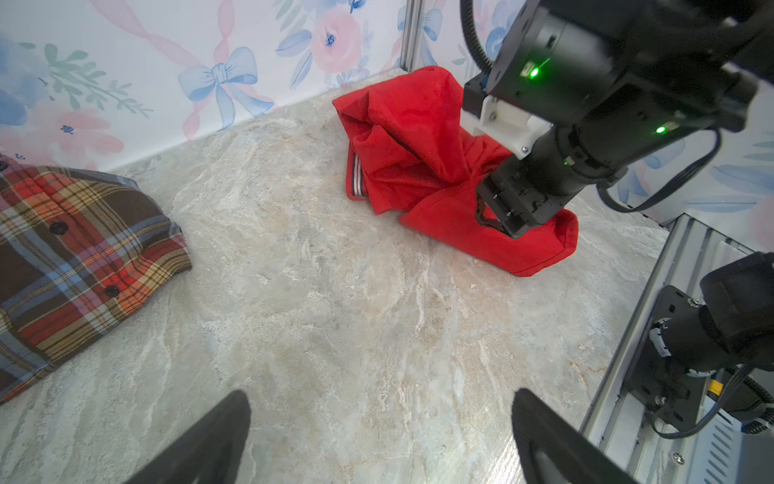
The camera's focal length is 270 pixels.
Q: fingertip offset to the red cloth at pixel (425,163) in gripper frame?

Should be 0.075 m to the right, 0.004 m up and 0.374 m forward.

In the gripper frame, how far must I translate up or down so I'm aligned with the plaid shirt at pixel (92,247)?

The up/down move of the end effector in its own frame that lines it up with the plaid shirt at pixel (92,247) is 0.042 m down.

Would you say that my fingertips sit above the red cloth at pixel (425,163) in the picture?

No.

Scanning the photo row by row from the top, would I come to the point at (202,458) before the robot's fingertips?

No.

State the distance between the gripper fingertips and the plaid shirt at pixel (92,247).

0.362 m, roughly.

